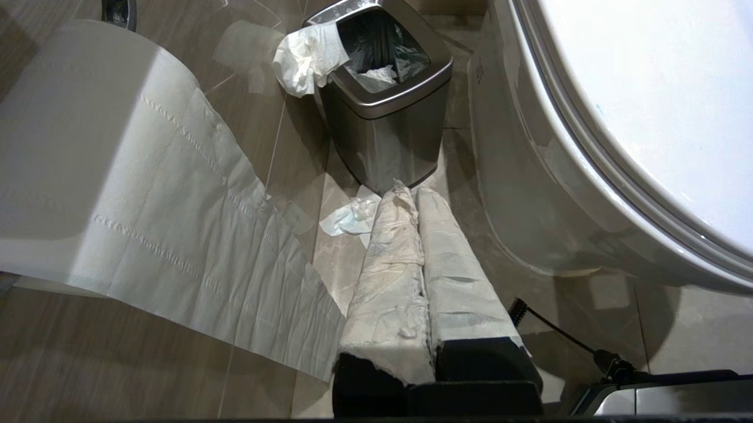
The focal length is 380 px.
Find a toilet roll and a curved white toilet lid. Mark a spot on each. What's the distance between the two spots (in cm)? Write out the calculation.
Toilet roll: pixel (142, 222), depth ≈ 15.0 cm
Curved white toilet lid: pixel (655, 54), depth ≈ 33.3 cm
Difference across the image ≈ 37.1 cm
Depth difference = 33.3 − 15.0 = 18.3 cm
Straight-line distance = √(difference across the image² + depth difference²) = √(37.1² + 18.3²) = 41.4 cm
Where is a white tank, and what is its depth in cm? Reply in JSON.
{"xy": [610, 81], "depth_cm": 32.6}
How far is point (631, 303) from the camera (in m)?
0.667
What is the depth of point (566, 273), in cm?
68.4
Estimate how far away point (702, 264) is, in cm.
29.2
